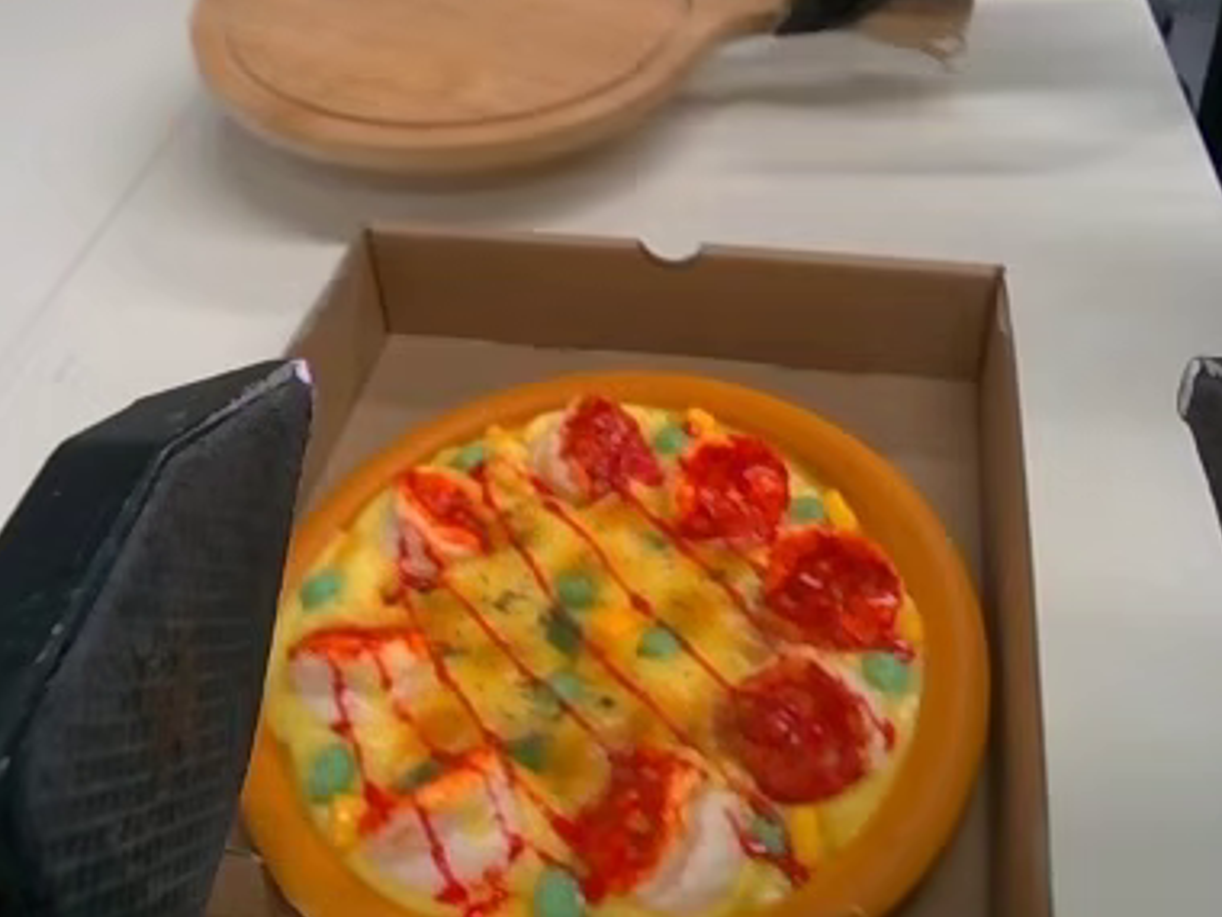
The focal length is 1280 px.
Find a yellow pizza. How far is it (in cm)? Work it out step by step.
Location: (596, 683)
Endpoints: (367, 882), (822, 484)
Size in pixels = sqrt((822 - 367)^2 + (882 - 484)^2) = 605 px
Real size ≈ 13.6 cm
Depth = focal length * real size / size in pixels = 1280 * 13.6 / 605 = 28.8 cm
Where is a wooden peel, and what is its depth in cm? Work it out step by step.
Location: (483, 30)
Endpoints: (194, 32), (766, 32)
Size in pixels = 766 - 194 = 572 px
Real size ≈ 22.5 cm
Depth = focal length * real size / size in pixels = 1280 * 22.5 / 572 = 50.3 cm
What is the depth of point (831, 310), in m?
0.370
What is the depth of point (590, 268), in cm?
37.9
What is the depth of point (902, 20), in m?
0.479
